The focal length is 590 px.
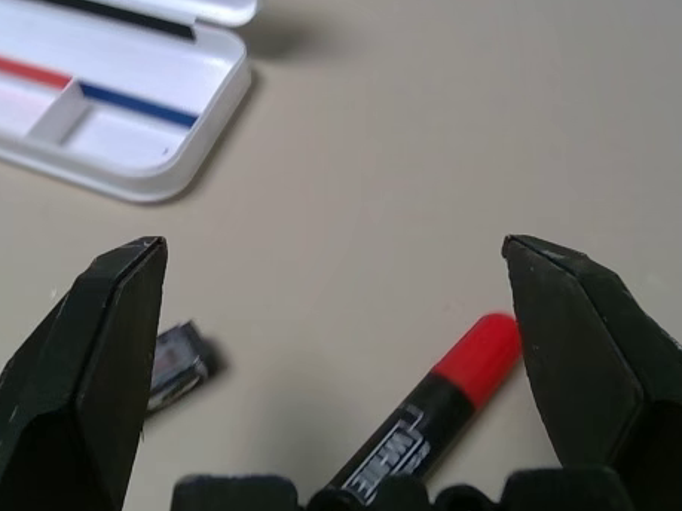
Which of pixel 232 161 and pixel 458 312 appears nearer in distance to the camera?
pixel 458 312

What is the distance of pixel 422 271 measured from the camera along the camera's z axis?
0.665ft

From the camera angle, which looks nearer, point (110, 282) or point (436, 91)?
point (110, 282)

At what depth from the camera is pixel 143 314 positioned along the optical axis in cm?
10.4

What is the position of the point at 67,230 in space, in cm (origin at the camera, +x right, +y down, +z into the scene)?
(-10.0, -0.9, 20.6)

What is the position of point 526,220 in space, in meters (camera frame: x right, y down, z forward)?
(0.066, -0.013, 0.215)

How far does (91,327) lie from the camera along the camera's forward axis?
0.275ft

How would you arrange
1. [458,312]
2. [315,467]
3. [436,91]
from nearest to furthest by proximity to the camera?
1. [315,467]
2. [458,312]
3. [436,91]

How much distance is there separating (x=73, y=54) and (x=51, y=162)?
62mm

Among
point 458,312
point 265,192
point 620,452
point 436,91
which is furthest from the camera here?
point 436,91

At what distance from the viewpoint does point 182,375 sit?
6.79 inches

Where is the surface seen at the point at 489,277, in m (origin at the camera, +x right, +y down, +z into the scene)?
(0.049, 0.007, 0.202)

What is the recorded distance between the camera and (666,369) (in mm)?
82

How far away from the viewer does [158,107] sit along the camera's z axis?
9.07 inches

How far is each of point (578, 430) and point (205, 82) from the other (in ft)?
0.662

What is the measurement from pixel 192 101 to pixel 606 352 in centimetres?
19.5

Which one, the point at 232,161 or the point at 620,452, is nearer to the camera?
the point at 620,452

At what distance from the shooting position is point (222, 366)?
183mm

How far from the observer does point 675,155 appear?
233 millimetres

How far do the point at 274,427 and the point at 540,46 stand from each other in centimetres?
20.2

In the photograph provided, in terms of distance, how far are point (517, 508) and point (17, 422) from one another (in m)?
0.058

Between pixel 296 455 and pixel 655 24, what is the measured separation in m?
0.251

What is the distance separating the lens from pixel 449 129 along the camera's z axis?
0.778 ft
